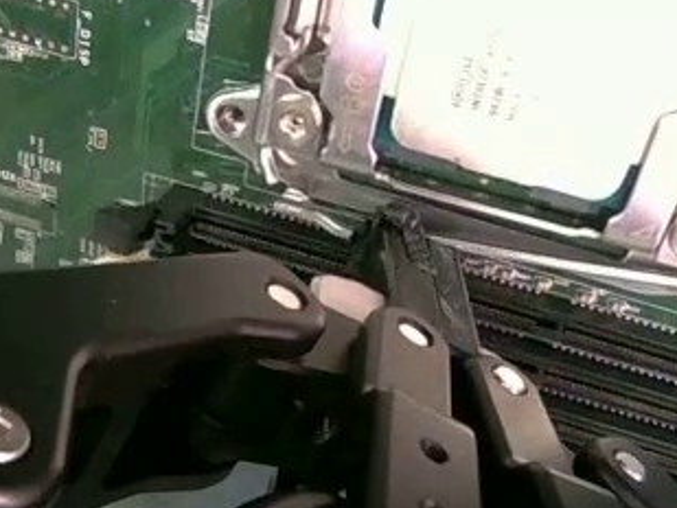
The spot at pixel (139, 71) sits 159 mm from the camera.
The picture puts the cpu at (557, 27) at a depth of 133 mm.
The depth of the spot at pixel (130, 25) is 156 mm.
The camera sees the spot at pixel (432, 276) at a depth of 145 mm.
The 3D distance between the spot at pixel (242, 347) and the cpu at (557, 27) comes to 69 mm.
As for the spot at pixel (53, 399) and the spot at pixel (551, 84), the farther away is the spot at pixel (551, 84).
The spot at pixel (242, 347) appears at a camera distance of 105 mm.
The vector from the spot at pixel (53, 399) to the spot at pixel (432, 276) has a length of 80 mm.
